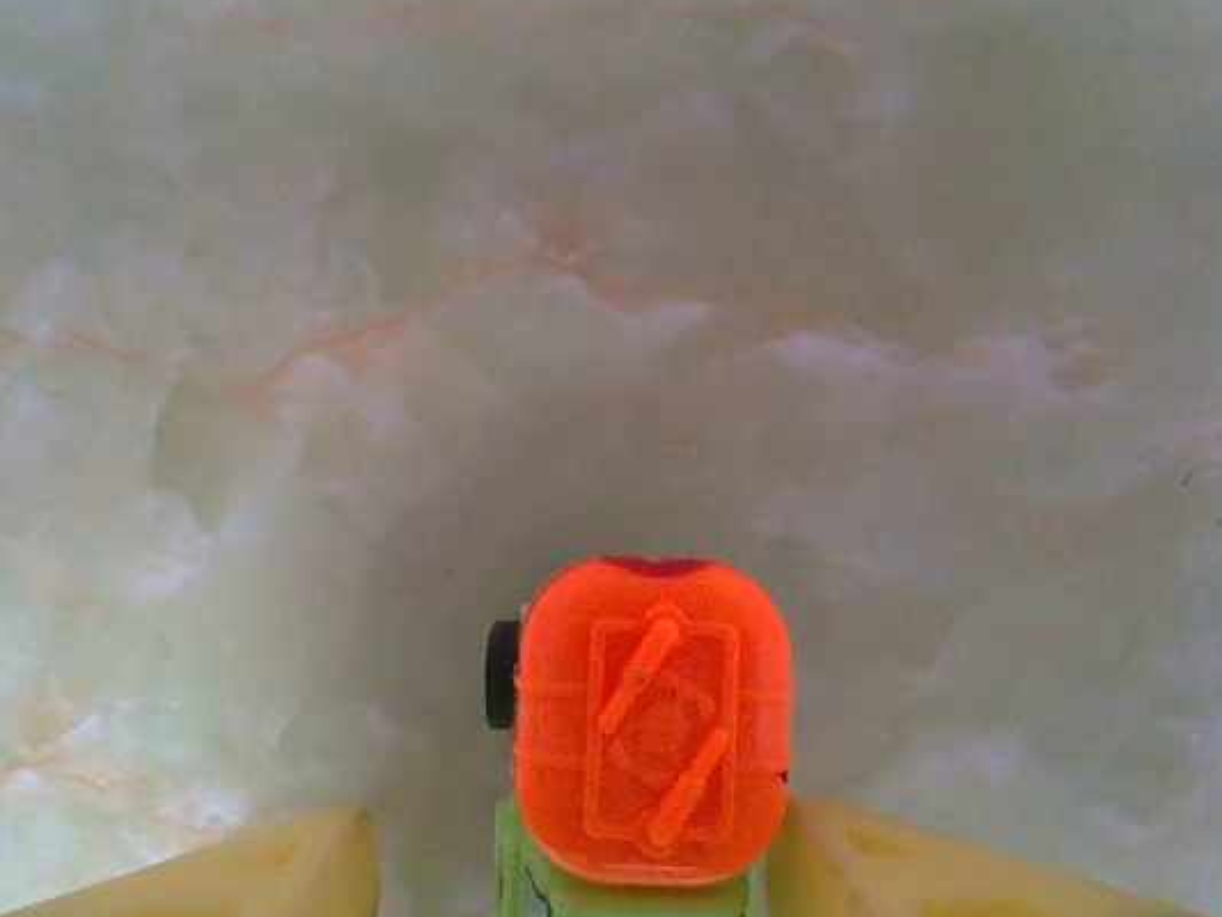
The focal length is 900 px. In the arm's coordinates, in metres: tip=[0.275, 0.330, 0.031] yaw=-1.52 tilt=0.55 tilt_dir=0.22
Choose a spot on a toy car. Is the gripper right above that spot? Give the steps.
Toy car: pixel (638, 679)
Spot straight below the gripper: (573, 846)
Offset right in the picture ≈ 0.008 m
Offset up in the picture ≈ 0.019 m
Picture right, in the arm's axes = (cos(yaw), sin(yaw)) = (cos(-1.52), sin(-1.52)) = (0.051, -0.999)
Picture up, in the arm's axes = (-sin(yaw), cos(yaw)) = (0.999, 0.051)
Move = offset right × picture right + offset up × picture up = 0.008 × (0.051, -0.999) + 0.019 × (0.999, 0.051) = (0.019, -0.007) m
Target = tip + move = (0.275, 0.330) + (0.019, -0.007) = (0.294, 0.323) m
Distance to move = √(0.019² + (-0.007)²) = 0.02025 m
Lined up (within 0.02 m)? 0.02025 ≥ 0.02, so no
